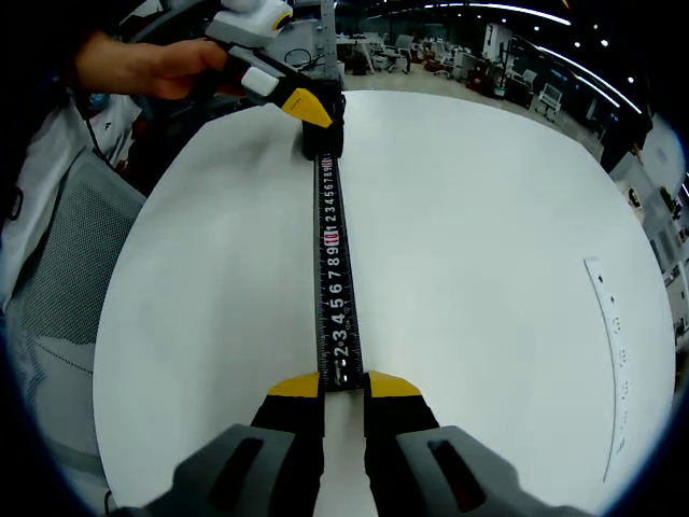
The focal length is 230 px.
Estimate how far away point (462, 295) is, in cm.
15.0
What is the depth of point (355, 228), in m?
0.18
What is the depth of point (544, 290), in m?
0.15
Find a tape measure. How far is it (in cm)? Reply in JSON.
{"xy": [340, 366], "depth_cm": 11.1}
